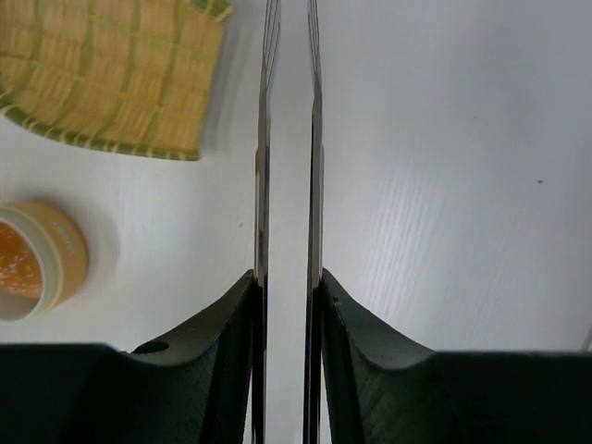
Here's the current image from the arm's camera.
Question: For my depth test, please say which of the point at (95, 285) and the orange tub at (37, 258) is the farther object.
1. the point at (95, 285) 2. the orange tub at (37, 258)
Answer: 1

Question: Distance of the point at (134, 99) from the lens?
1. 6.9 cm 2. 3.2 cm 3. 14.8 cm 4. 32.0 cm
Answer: 4

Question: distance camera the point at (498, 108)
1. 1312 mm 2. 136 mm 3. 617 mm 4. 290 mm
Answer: 4

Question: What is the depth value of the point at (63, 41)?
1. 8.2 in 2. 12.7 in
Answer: 2

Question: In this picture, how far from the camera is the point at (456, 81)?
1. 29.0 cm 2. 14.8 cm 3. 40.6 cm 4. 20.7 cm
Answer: 1

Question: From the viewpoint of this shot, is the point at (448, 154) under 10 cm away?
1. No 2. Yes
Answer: 1

